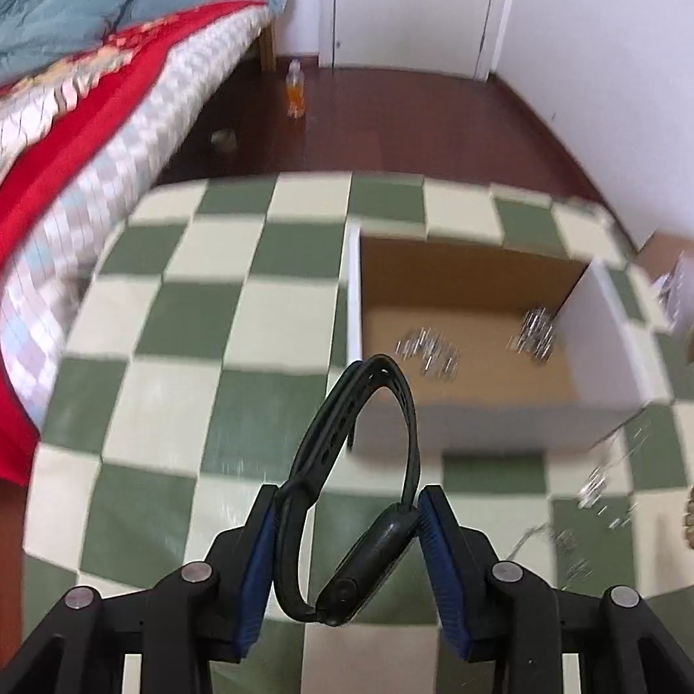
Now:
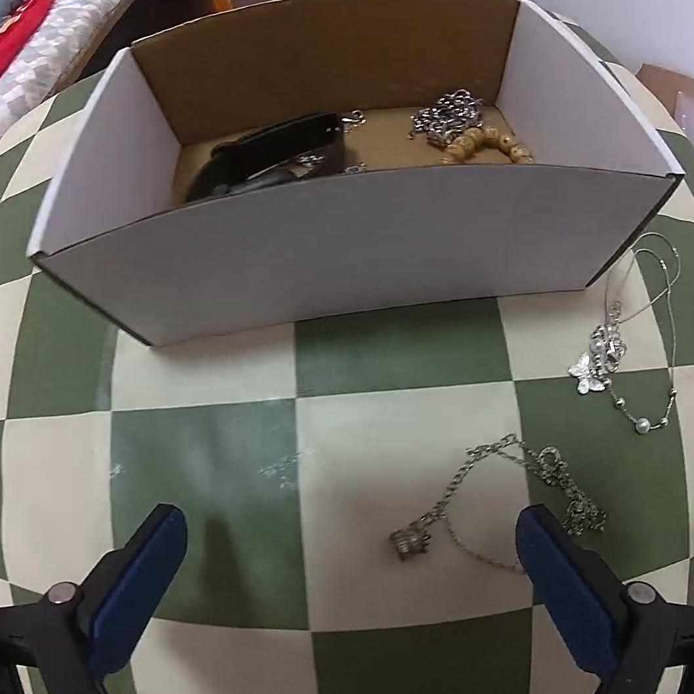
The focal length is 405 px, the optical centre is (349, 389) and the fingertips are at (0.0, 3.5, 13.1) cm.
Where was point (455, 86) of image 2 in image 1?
[535, 303]
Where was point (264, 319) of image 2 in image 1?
[429, 450]
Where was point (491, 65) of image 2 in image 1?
[558, 294]
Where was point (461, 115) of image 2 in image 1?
[544, 339]
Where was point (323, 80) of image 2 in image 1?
[459, 285]
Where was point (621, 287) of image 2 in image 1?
[610, 447]
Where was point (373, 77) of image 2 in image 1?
[486, 289]
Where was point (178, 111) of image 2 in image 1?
[369, 283]
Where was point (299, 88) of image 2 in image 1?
[448, 291]
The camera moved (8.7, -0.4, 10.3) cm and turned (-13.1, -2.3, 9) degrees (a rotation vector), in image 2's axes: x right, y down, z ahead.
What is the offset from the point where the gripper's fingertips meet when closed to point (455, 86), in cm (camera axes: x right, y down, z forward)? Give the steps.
Match in image 1: (535, 303)
Lens distortion: significant, but it mostly cancels in the depth
Without the rotation = (535, 303) rotated by (13.1, 2.3, -9) degrees = (548, 163)
Disparity in x = 548 - 455 = 93 px
Pixels from centre = 548 - 349 = 199 px
Depth = (focal length * move right - pixels from centre * move ahead) / disparity = (405 * 8.7 - 199 * 10.3) / 93 = (3523.5 - 2049.7) / 93 = 1473.8 / 93 = 15.8 cm
Right of the camera ~ 5.4 cm
Down from the camera ~ -15.4 cm
From the fingertips = (right, down, depth) - fingertips = (5.4, -15.4, 15.8) - (0.0, 3.5, 13.1) = (5.4, -18.9, 2.7) cm
Would the fingertips close on that exact spot? no
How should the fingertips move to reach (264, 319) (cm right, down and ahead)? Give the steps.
Match in image 1: (429, 450)
Lens distortion: small
Without the rotation = (429, 450) rotated by (13.1, 2.3, -9) degrees = (447, 343)
Disparity in x = 447 - 264 = 183 px
Pixels from centre = 447 - 349 = 98 px
Depth = (focal length * move right - pixels from centre * move ahead) / disparity = (405 * 8.7 - 98 * 10.3) / 183 = (3523.5 - 1009.4) / 183 = 2514.1 / 183 = 13.7 cm
Right of the camera = (x - centre x) * depth / focal length = (264 - 349) * 13.7 / 405 = -2.9 cm
Down from the camera = (y - centre y) * depth / focal length = (319 - 389) * 13.7 / 405 = -2.4 cm
From the fingertips = (right, down, depth) - fingertips = (-2.9, -2.4, 13.7) - (0.0, 3.5, 13.1) = (-2.9, -5.9, 0.6) cm
Would the fingertips close on that exact spot? no
